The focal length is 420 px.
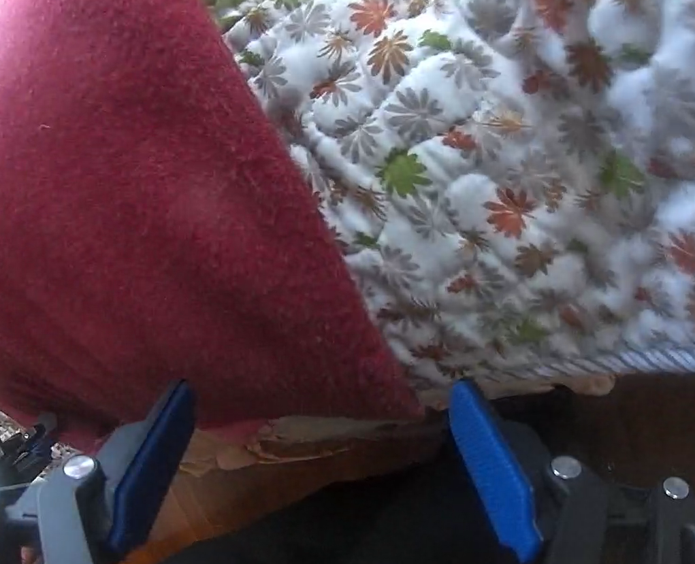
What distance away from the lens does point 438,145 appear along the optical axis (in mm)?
120

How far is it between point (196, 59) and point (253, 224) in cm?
6.1

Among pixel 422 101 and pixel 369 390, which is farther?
pixel 369 390

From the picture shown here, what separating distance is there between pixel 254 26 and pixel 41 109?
96 millimetres

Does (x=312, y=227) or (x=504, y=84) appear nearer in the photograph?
(x=504, y=84)

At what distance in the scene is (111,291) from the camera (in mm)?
162

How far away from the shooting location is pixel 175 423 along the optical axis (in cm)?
10.1

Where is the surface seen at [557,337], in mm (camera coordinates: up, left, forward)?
(-20, -77, 140)

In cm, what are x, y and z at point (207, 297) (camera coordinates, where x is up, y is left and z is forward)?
(-0.6, 5.5, 15.9)

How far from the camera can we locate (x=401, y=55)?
11.5 centimetres

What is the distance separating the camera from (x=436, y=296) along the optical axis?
14.5cm

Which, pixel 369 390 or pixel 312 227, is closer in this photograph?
pixel 312 227

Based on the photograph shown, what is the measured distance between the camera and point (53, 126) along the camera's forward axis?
0.13 metres

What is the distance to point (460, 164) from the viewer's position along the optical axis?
0.12 metres

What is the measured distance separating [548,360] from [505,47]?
0.11 metres

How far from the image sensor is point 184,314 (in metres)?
0.17

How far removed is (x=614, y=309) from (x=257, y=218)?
0.13 meters

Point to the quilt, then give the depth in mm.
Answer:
[594, 106], 93 mm
